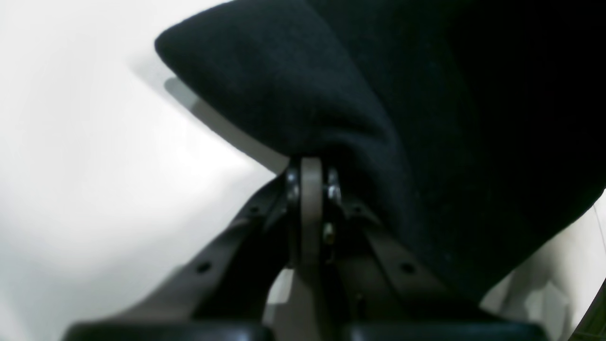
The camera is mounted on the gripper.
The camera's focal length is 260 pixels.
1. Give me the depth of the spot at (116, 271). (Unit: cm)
It's about 9.7 centimeters away.
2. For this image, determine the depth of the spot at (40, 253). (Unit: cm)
About 9.0 centimeters.
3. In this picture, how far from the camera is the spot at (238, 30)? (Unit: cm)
The spot at (238, 30) sits about 10.2 centimeters away.
